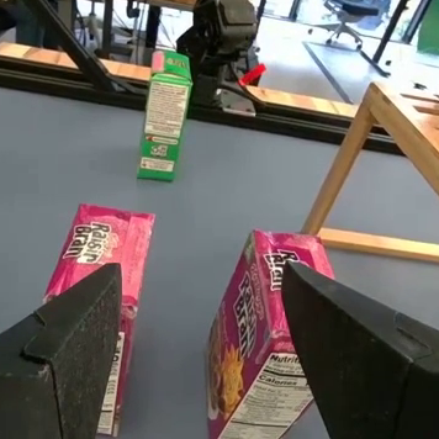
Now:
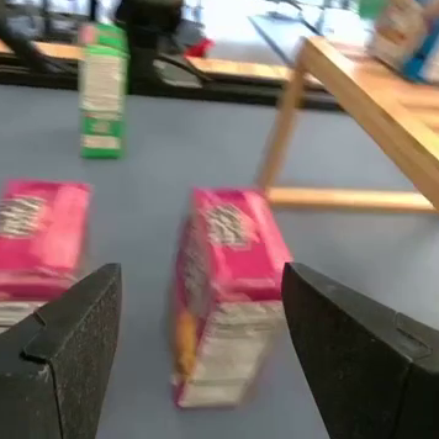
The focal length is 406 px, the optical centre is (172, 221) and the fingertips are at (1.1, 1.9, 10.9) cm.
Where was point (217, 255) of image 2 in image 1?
[274, 300]
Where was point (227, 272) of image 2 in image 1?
[282, 319]
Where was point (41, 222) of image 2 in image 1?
[111, 251]
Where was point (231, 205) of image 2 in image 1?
[290, 250]
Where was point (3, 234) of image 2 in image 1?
[74, 259]
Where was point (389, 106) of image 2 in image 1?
out of view
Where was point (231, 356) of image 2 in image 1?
[276, 403]
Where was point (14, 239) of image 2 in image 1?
[84, 264]
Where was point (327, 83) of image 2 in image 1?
[395, 135]
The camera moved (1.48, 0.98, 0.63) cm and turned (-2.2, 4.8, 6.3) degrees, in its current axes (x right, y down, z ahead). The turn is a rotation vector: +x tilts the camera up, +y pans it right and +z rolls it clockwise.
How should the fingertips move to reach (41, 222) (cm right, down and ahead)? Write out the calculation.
Match in image 1: (111, 251)
Lens distortion: small
Corrected for the turn = (111, 251) rotated by (2.2, -4.8, -6.3) degrees = (79, 244)
Parallax in x = 79 - 41 = 38 px
Pixels from centre = 79 - 172 = -93 px
Depth = (focal length · move right - pixels from centre · move ahead) / parallax = (406 · 1.48 - (-93) · 0.63) / 38 = (600.88 - (-58.59)) / 38 = 659.47 / 38 = 17.4 cm
Right of the camera = (x - centre x) · depth / focal length = (41 - 172) · 17.4 / 406 = -5.6 cm
Down from the camera = (y - centre y) · depth / focal length = (222 - 221) · 17.4 / 406 = 0.0 cm
From the fingertips = (right, down, depth) - fingertips = (-5.6, 0.0, 17.4) - (1.1, 1.9, 10.9) = (-6.7, -1.9, 6.5) cm
Between the fingers? no
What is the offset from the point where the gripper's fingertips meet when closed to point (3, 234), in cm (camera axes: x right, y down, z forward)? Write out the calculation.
Match in image 1: (74, 259)
Lens distortion: small
Corrected for the turn = (74, 259) rotated by (2.2, -4.8, -6.3) degrees = (42, 257)
Parallax in x = 42 - 3 = 39 px
Pixels from centre = 42 - 172 = -130 px
Depth = (focal length · move right - pixels from centre · move ahead) / parallax = (406 · 1.48 - (-130) · 0.63) / 39 = (600.88 - (-81.9)) / 39 = 682.78 / 39 = 17.5 cm
Right of the camera = (x - centre x) · depth / focal length = (3 - 172) · 17.5 / 406 = -7.3 cm
Down from the camera = (y - centre y) · depth / focal length = (234 - 221) · 17.5 / 406 = 0.6 cm
From the fingertips = (right, down, depth) - fingertips = (-7.3, 0.6, 17.5) - (1.1, 1.9, 10.9) = (-8.4, -1.3, 6.6) cm
Between the fingers? no
